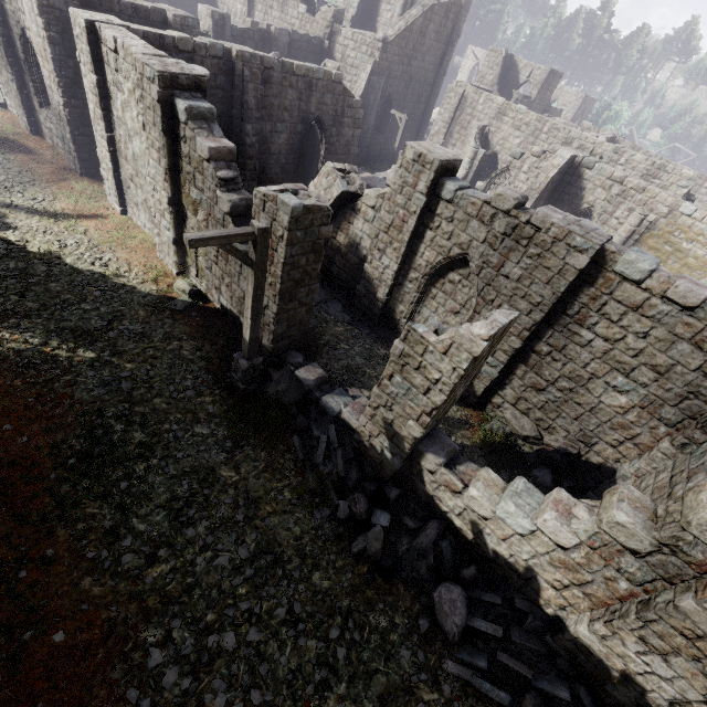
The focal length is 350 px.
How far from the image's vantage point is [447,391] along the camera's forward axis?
606cm

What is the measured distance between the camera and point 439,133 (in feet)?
88.2

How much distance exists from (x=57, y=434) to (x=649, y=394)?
1357cm

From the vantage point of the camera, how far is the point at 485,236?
32.7ft

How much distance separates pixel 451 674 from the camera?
21.0ft

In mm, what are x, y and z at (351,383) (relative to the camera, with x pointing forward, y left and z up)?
(11102, 52, -954)

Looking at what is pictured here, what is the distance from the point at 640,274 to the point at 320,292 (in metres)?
10.1

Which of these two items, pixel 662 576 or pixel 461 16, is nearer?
pixel 662 576

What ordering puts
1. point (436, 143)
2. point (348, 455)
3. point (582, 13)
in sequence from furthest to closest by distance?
point (582, 13) → point (436, 143) → point (348, 455)

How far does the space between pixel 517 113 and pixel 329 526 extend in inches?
1090

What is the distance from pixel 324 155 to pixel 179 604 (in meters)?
20.9

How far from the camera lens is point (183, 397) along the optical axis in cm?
904

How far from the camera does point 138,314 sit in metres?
10.7

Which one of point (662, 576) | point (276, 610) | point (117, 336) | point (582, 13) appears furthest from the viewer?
point (582, 13)

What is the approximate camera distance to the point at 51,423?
762cm

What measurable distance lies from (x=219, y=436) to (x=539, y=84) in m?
43.5

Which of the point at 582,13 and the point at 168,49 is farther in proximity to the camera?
the point at 582,13

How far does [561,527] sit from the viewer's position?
5.86 meters

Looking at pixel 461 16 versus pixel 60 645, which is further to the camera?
pixel 461 16

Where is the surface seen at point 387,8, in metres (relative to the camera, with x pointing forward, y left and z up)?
(31.88, -3.04, 31.13)

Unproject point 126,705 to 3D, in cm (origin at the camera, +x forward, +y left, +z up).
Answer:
(506, 325, -504)

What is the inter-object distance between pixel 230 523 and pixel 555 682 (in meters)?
6.65

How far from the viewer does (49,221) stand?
498 inches
